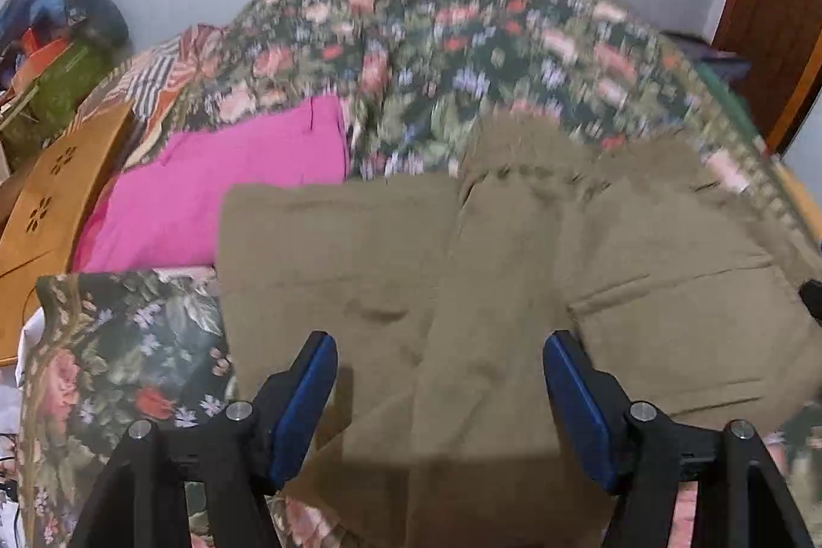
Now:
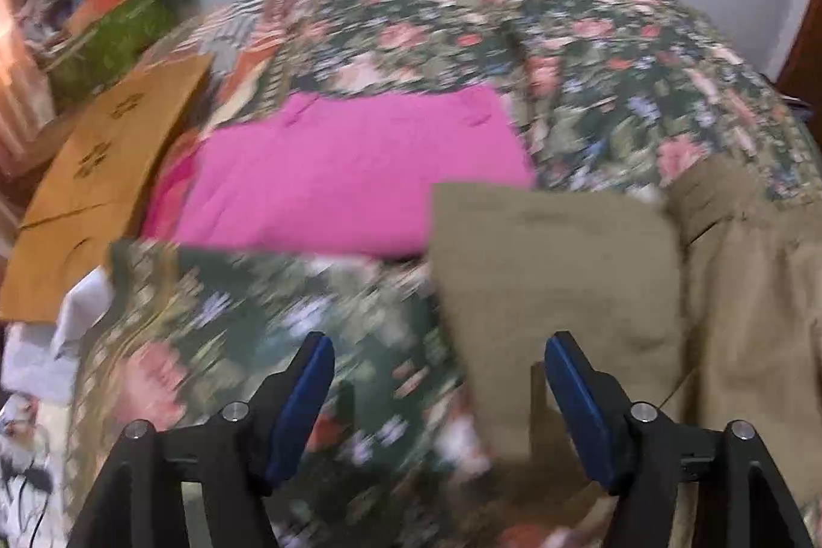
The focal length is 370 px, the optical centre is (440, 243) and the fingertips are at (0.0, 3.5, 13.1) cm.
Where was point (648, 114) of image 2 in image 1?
[476, 87]
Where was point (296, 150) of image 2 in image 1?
[171, 182]
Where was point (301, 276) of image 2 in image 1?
[156, 285]
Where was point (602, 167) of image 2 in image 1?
[417, 149]
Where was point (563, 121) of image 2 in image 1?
[390, 112]
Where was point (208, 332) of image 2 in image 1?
[93, 337]
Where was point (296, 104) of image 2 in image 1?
[172, 143]
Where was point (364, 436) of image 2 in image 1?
[188, 411]
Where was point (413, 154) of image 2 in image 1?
[259, 169]
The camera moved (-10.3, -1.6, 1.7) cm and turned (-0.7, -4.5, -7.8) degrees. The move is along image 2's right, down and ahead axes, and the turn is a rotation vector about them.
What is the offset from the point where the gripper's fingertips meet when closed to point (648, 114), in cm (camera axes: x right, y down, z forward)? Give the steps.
Match in image 1: (476, 87)
Lens distortion: too large to triangulate
Estimated depth ≈ 25.7 cm
Right of the camera ≈ 17.2 cm
Down from the camera ≈ -10.6 cm
From the fingertips = (right, down, depth) - fingertips = (17.2, -10.6, 25.7) - (0.0, 3.5, 13.1) = (17.2, -14.1, 12.6) cm
Would the fingertips close on that exact spot? no
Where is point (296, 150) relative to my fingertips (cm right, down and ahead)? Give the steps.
Match in image 1: (171, 182)
Lens distortion: too large to triangulate
Estimated depth ≈ 25.6 cm
Right of the camera ≈ -10.8 cm
Down from the camera ≈ -6.9 cm
From the fingertips = (right, down, depth) - fingertips = (-10.8, -6.9, 25.6) - (0.0, 3.5, 13.1) = (-10.8, -10.4, 12.5) cm
Would the fingertips close on that exact spot? no
